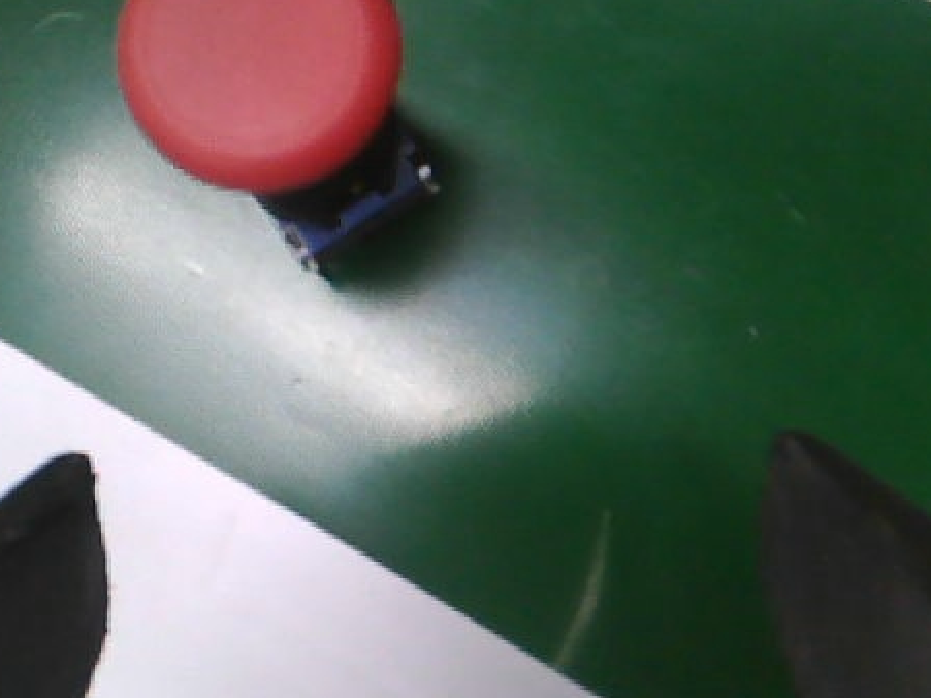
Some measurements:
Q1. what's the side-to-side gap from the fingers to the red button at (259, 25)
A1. Left: 23 mm

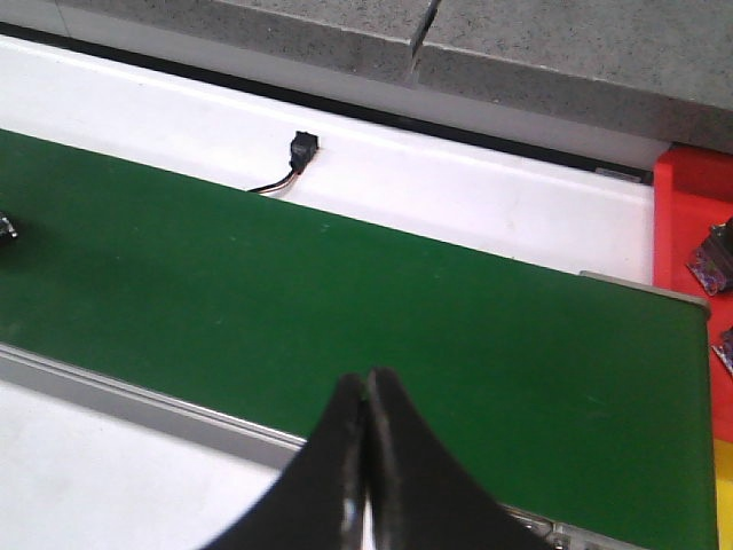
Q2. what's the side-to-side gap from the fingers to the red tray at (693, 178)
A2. Right: 269 mm

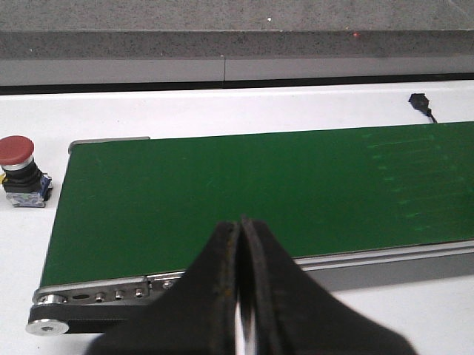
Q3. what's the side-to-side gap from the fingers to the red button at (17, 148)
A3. Left: 207 mm

